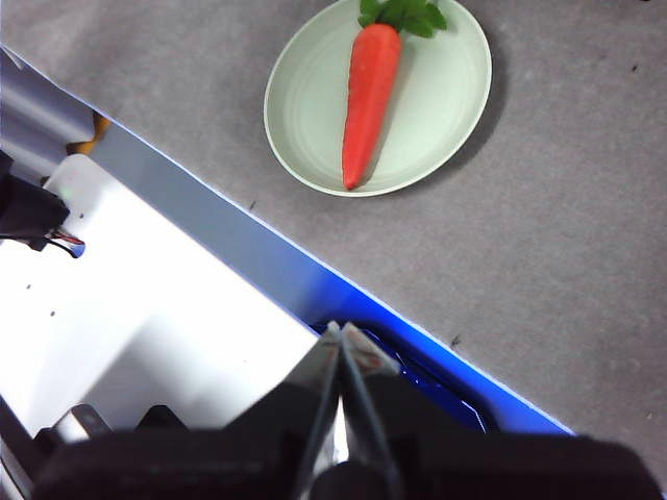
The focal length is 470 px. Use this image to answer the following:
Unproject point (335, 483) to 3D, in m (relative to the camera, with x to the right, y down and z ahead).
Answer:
(-0.001, 0.039, 0.078)

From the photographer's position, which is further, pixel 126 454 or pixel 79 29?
pixel 79 29

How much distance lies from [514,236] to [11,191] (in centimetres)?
47.4

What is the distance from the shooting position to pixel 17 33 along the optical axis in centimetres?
63.5

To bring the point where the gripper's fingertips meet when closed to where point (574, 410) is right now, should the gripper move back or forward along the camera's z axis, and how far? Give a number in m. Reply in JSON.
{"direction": "forward", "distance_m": 0.179}

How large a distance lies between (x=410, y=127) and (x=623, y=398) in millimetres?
257

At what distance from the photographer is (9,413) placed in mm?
304

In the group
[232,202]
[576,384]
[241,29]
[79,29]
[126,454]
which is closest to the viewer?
[126,454]

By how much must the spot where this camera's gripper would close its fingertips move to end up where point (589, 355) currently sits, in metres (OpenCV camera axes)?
(0.167, 0.046, 0.185)

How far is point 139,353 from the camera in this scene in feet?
1.426

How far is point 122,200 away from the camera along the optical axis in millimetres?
497

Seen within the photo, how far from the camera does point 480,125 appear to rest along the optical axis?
387 mm

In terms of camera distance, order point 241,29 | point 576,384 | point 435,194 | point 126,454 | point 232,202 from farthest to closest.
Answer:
1. point 241,29
2. point 232,202
3. point 435,194
4. point 576,384
5. point 126,454

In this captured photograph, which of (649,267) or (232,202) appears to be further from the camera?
(232,202)

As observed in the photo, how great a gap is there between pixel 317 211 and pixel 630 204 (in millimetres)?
240

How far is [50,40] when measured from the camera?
0.606 m

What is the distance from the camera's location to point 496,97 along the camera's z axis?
15.32 inches

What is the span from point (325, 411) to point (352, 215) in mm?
313

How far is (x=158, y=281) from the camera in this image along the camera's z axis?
0.450 metres

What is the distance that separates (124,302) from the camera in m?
0.456

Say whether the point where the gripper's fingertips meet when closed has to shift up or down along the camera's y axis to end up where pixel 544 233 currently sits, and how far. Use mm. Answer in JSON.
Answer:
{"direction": "up", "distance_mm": 37}

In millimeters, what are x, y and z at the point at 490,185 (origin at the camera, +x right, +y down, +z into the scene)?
(117, -50, 372)

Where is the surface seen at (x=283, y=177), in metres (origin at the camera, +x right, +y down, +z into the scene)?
(-0.054, -0.066, 0.436)

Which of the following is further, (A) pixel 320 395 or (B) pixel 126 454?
(A) pixel 320 395

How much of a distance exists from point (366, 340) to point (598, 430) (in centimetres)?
26.3

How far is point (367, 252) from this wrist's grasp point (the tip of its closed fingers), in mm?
259

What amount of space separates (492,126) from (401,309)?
16.7cm
